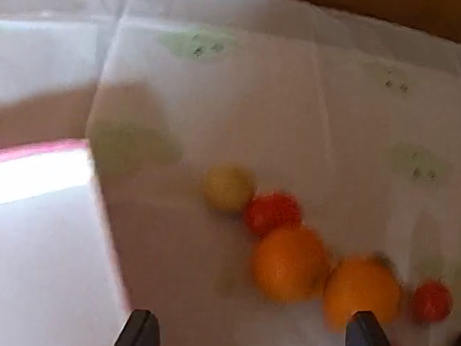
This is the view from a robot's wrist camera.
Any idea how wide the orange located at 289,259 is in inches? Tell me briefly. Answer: Maybe 1.5 inches.
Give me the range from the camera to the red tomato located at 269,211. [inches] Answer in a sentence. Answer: The camera is 9.1 inches from the red tomato located at 269,211.
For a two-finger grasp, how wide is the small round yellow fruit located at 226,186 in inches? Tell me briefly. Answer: 1.2 inches or so.
